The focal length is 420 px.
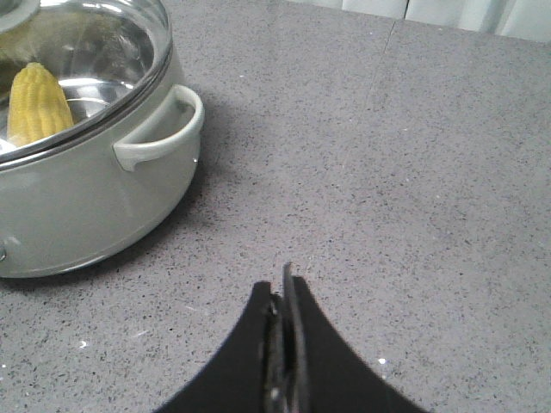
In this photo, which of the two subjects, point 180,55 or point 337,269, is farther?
point 180,55

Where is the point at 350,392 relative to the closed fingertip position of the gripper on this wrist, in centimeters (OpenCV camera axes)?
(0.9, -0.2, -5.1)

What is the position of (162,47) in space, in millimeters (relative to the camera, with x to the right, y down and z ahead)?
(-81, -109, 311)

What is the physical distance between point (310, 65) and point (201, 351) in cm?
37.4

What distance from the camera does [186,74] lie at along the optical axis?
1.733ft

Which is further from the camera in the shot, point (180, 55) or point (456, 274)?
point (180, 55)

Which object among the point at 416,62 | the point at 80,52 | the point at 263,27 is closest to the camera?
the point at 80,52

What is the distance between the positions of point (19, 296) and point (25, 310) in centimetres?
1.5

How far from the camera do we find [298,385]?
0.241 ft

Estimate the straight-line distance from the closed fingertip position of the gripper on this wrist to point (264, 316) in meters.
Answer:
0.026

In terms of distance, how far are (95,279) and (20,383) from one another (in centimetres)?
8.7

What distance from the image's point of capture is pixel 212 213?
390 mm

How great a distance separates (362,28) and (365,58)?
7.4 centimetres

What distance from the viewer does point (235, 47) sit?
0.566 metres

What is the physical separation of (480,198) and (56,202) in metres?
0.356

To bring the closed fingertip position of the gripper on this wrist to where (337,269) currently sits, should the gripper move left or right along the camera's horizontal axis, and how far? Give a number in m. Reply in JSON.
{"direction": "right", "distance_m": 0.050}

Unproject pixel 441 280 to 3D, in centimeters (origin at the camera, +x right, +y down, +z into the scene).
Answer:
(13.6, 6.8, 34.4)

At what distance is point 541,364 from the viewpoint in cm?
30.2

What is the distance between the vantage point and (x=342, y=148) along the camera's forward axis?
1.455 feet

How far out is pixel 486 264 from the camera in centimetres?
35.4

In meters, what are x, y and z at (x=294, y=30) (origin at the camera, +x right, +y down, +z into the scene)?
(0.031, -0.232, 0.594)

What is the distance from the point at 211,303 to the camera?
33.3 cm

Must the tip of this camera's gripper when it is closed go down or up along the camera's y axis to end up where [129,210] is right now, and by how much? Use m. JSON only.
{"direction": "up", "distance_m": 0.022}

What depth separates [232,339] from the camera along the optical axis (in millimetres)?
84

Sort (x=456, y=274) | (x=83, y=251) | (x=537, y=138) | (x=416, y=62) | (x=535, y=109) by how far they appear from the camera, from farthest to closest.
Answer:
1. (x=416, y=62)
2. (x=535, y=109)
3. (x=537, y=138)
4. (x=456, y=274)
5. (x=83, y=251)

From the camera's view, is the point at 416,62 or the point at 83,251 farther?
the point at 416,62

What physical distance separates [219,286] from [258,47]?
0.352 meters
